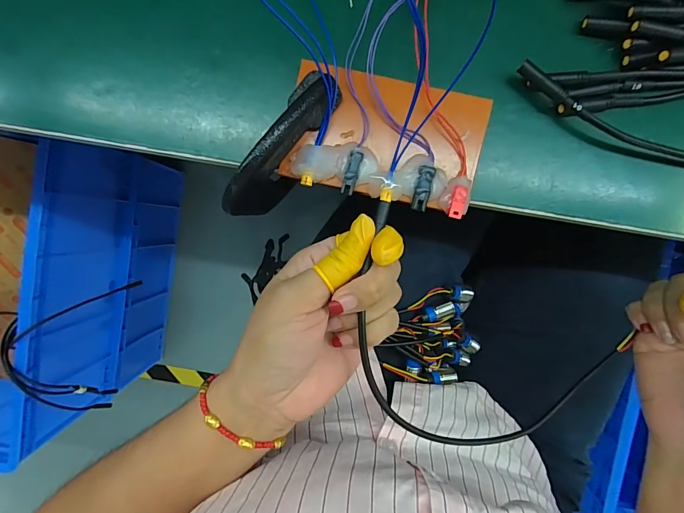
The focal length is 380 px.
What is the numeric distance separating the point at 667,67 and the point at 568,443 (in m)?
0.333

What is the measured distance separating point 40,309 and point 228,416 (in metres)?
0.528

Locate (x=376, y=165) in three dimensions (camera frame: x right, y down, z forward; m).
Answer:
(0.021, -0.056, 0.236)

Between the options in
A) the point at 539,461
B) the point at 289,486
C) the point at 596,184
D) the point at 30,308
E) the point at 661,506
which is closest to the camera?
the point at 289,486

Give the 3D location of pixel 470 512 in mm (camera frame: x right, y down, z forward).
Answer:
(70, 139, 208)

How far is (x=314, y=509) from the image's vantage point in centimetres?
19.9

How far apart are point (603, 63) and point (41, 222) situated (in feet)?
2.249

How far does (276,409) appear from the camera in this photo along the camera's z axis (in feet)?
0.730

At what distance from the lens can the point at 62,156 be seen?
0.571 metres

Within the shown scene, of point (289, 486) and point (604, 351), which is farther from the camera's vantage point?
point (604, 351)

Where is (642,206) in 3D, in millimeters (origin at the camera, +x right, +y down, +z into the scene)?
(194, -32, 247)

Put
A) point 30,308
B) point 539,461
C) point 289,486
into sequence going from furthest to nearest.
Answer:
1. point 30,308
2. point 539,461
3. point 289,486

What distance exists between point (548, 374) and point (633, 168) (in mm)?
210

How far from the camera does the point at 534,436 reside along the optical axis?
14.46 inches

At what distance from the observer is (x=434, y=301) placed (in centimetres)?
38.3

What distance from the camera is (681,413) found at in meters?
0.274

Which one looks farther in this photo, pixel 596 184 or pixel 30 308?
pixel 30 308

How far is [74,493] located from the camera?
262 millimetres

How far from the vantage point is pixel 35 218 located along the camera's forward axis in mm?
547

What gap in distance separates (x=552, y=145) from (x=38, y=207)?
646 mm

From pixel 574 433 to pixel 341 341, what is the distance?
11.81 inches

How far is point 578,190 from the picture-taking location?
0.800 feet

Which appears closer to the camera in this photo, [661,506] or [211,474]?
[211,474]
